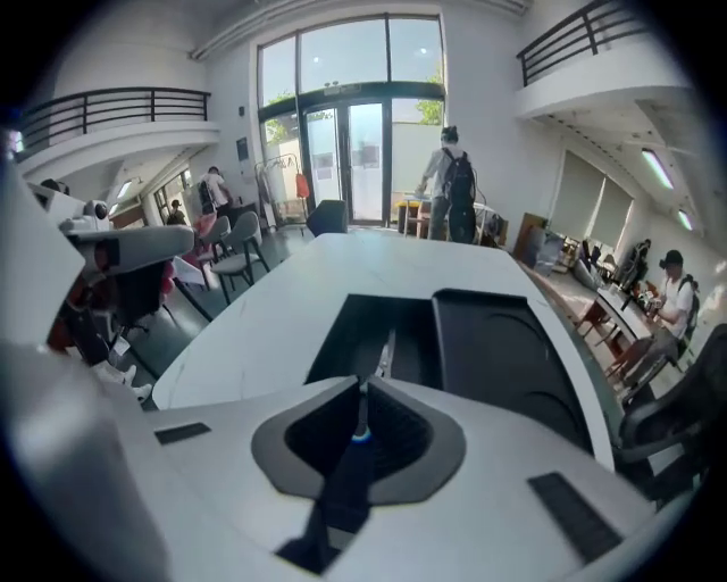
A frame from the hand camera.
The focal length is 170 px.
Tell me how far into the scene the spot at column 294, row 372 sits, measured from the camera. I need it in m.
About 0.225 metres.
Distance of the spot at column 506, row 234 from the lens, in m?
About 2.662 metres.
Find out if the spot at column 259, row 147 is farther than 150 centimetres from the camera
Yes.
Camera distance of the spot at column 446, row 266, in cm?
About 45.8 centimetres.
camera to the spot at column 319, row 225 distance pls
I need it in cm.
About 131.1 centimetres.
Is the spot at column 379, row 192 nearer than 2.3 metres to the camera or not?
No.
